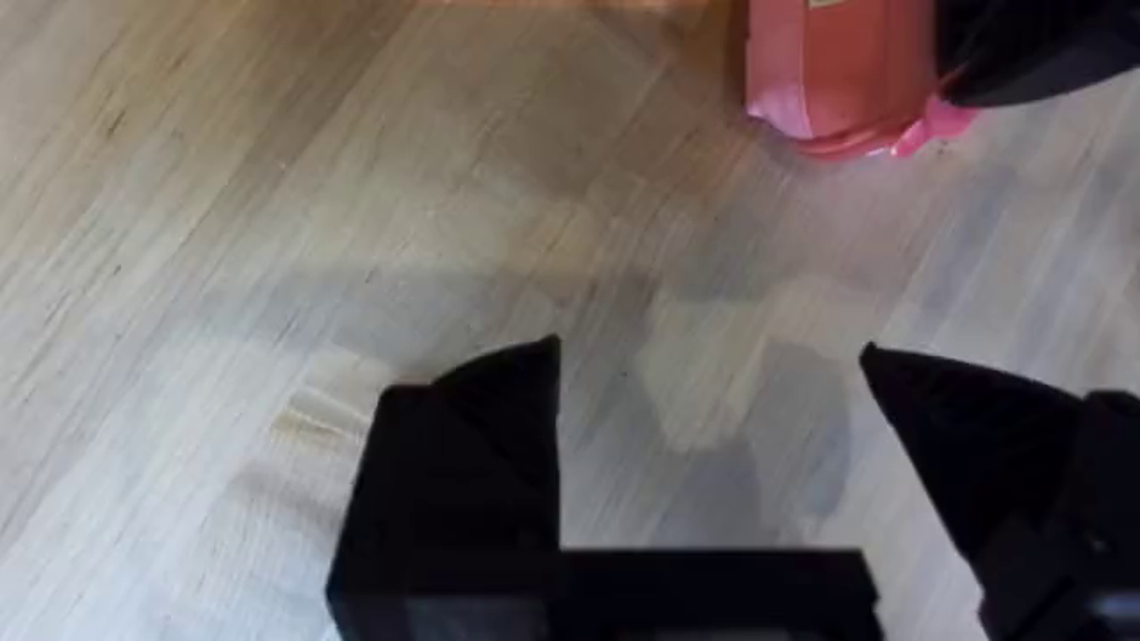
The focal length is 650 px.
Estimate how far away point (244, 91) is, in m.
0.236
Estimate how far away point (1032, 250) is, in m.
0.292
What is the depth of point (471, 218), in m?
0.246
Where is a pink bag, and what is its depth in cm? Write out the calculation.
Pixel: (838, 73)
Edges: (745, 79), (937, 79)
Size in pixels = 937 − 745 = 192 px
Real size ≈ 6.5 cm
Distance = focal length × real size ÷ size in pixels = 650 × 6.5 ÷ 192 = 22.0 cm
